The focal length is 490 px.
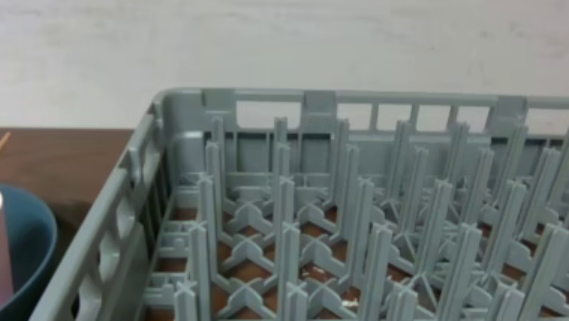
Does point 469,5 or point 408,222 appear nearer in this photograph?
point 408,222

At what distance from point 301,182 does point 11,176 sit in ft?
0.97

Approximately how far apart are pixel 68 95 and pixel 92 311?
412mm

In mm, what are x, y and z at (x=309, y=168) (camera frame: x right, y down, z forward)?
(24, 8, 460)

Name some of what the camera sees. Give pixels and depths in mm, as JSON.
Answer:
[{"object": "rack", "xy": [415, 269], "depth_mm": 352}]

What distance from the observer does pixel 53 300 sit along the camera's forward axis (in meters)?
0.20

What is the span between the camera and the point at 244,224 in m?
0.41

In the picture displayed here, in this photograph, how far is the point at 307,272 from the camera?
0.36m

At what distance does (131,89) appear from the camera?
58.5 centimetres

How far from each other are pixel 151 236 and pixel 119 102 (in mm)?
280

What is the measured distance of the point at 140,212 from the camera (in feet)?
1.08

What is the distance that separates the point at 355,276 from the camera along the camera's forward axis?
346 mm

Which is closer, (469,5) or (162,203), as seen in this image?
(162,203)

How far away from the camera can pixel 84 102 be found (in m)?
0.59

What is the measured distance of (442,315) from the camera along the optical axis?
0.994ft

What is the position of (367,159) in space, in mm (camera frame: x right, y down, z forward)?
(77, 0, 448)

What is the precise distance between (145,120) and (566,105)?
37.3 cm

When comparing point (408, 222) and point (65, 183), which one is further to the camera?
point (65, 183)
